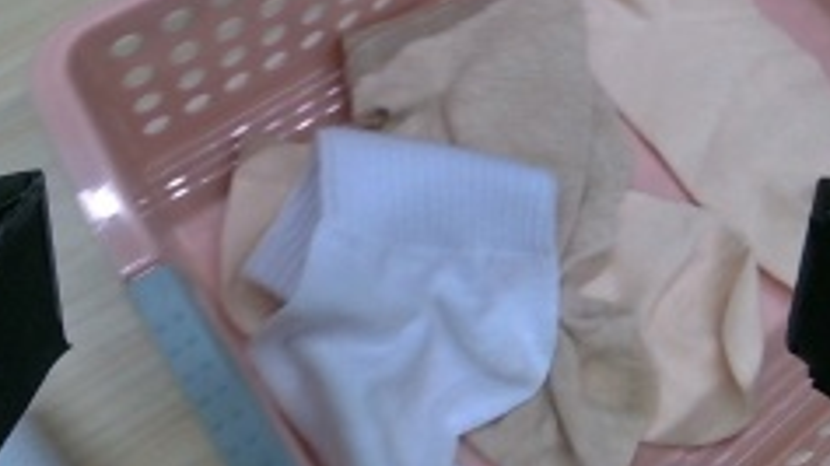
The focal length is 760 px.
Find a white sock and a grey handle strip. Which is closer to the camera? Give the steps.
White sock: pixel (407, 320), depth ≈ 21.3 cm
Grey handle strip: pixel (225, 415), depth ≈ 15.8 cm
Depths: 15.8 < 21.3
Closer to the camera: grey handle strip
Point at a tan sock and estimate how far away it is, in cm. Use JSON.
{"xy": [523, 117], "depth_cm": 25.2}
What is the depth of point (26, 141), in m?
0.264
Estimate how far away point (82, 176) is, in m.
0.175
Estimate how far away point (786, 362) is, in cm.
25.5
